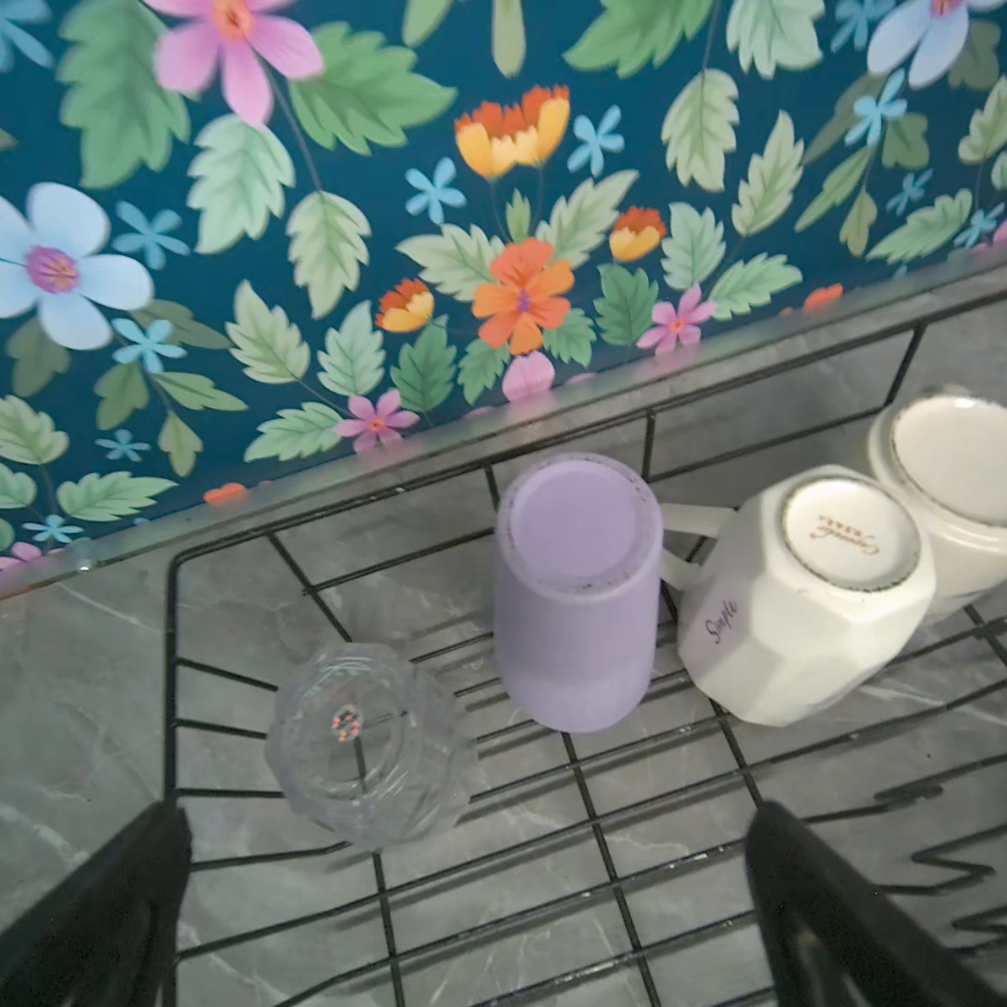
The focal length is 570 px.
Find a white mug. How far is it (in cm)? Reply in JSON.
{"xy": [808, 596], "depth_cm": 20.4}
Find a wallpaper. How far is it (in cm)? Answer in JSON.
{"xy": [103, 258], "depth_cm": 28.8}
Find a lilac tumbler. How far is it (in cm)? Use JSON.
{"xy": [582, 522], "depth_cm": 20.6}
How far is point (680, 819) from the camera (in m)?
0.289
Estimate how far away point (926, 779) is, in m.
0.284
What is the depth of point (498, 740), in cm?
31.6
